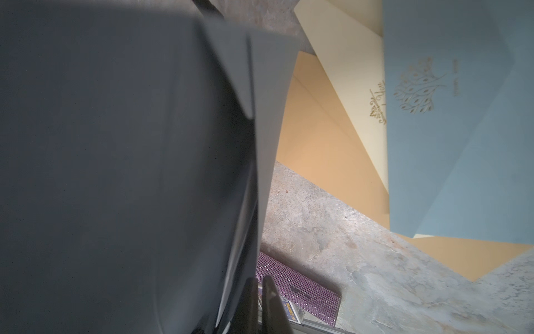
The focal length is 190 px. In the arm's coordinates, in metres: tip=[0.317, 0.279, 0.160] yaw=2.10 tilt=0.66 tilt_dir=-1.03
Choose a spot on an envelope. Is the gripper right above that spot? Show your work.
Envelope: at (321, 150)
Where the gripper would land: (344, 175)
Error right in the image ≈ -0.029 m
Error up in the image ≈ 0.020 m
Image right, in the arm's axes = (cos(yaw), sin(yaw)) = (cos(2.10), sin(2.10)) = (-0.505, 0.863)
Image up, in the arm's axes = (-sin(yaw), cos(yaw)) = (-0.863, -0.505)
Move = error right * image right + error up * image up = -0.029 * (-0.505, 0.863) + 0.020 * (-0.863, -0.505) = (-0.003, -0.035) m
Target = tip + move = (0.317, 0.279) + (-0.003, -0.035) = (0.314, 0.244) m
Length of the move = sqrt((-0.003)^2 + (-0.035)^2) = 0.035 m
Lined up (within 0.02 m)? 0.035 >= 0.02, so no
